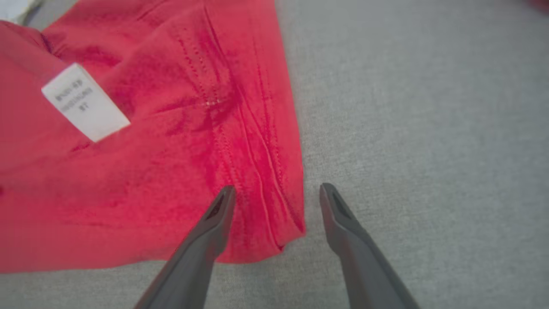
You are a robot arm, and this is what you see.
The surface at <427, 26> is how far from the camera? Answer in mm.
125 mm

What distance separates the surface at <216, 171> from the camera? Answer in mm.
121 mm

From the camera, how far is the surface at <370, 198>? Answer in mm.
117 mm

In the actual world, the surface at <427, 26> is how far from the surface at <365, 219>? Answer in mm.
124 mm

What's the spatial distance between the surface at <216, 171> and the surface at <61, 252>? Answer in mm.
115 mm

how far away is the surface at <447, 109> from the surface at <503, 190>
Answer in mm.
52 mm

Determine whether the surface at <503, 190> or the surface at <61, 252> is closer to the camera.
the surface at <503, 190>

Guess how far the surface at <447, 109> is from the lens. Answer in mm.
118 mm

